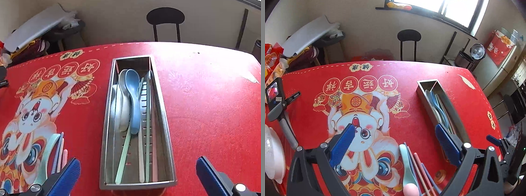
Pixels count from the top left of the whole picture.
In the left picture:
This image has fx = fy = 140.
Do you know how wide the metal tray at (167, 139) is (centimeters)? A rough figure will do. Roughly 10cm.
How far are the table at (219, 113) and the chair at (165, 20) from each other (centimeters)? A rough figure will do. Somewhere around 76cm.
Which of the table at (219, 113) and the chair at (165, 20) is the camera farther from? That's the chair.
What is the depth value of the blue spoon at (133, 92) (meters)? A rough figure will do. About 0.28m from the camera.
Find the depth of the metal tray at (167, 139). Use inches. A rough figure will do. Roughly 8in.
